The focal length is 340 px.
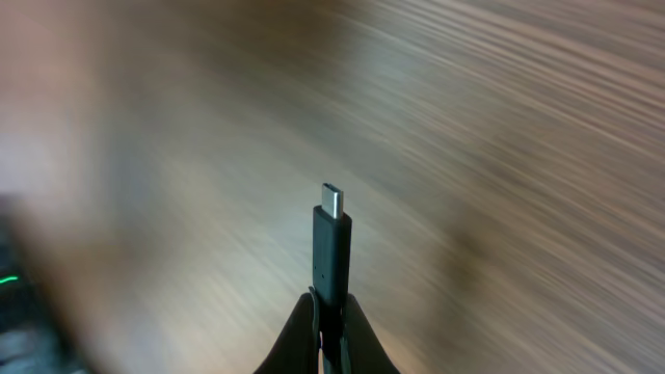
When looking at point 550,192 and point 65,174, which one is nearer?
point 550,192

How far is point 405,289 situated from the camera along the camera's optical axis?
0.426 ft

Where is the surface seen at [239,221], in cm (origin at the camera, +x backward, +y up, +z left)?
(-18.8, -2.0, 5.0)

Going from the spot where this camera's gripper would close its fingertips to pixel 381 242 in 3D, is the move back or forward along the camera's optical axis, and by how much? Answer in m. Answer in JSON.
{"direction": "forward", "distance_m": 0.040}

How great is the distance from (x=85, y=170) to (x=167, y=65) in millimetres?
181

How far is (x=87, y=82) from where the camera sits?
1.013 ft

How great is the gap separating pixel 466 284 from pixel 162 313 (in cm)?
22.9

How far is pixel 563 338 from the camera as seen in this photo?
3.92 inches

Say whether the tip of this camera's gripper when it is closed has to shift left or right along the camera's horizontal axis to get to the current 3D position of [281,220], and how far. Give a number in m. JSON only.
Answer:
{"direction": "left", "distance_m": 0.024}

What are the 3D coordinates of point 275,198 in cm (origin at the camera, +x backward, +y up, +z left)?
(-16.9, -0.6, 2.7)

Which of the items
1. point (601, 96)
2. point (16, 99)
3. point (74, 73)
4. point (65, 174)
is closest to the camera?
point (601, 96)

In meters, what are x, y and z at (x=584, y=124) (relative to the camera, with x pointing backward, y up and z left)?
(-0.093, 0.017, -0.071)

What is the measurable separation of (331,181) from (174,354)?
0.20m

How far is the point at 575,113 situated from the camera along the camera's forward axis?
94 millimetres

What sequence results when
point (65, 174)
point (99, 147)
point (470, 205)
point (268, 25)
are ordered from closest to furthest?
point (470, 205) → point (268, 25) → point (99, 147) → point (65, 174)

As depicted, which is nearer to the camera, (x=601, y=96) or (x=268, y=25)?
(x=601, y=96)

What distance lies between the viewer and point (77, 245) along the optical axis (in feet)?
1.18

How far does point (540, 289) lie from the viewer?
0.336ft

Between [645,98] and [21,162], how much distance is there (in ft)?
2.17

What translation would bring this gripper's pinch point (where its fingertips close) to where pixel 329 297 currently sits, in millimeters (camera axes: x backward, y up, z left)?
(11, 7, 0)

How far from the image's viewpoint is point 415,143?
4.85 inches

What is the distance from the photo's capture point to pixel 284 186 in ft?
0.54

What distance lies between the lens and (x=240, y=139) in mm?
182

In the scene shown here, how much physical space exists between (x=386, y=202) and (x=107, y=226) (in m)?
0.28

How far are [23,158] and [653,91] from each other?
2.120 feet

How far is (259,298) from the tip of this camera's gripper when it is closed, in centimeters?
10.0

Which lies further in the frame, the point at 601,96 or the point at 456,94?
the point at 456,94
